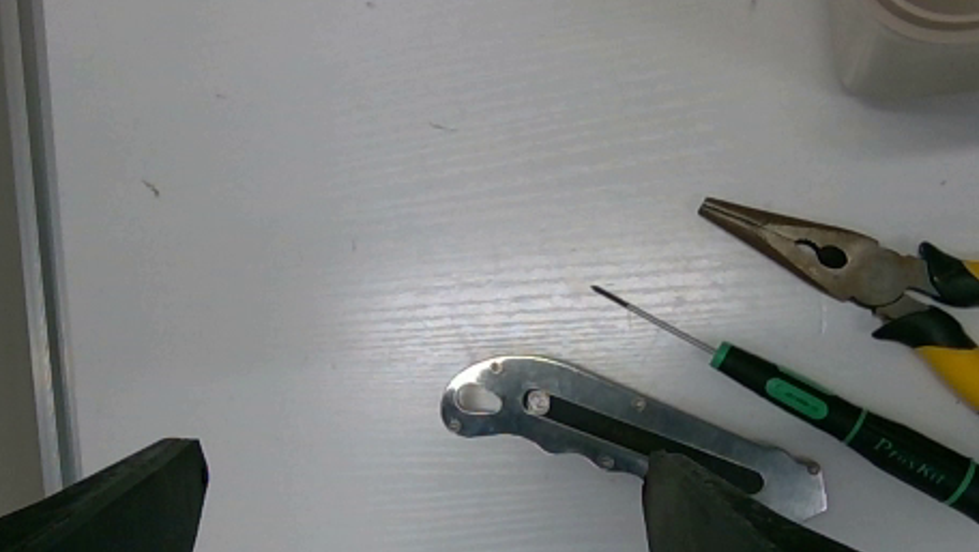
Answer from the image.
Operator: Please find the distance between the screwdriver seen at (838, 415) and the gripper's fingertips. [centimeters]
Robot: 17.8 cm
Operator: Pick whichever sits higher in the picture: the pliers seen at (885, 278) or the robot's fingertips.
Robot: the pliers seen at (885, 278)
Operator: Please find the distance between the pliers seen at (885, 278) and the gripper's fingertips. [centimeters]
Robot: 19.3 cm
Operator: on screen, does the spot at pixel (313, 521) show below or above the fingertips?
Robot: below
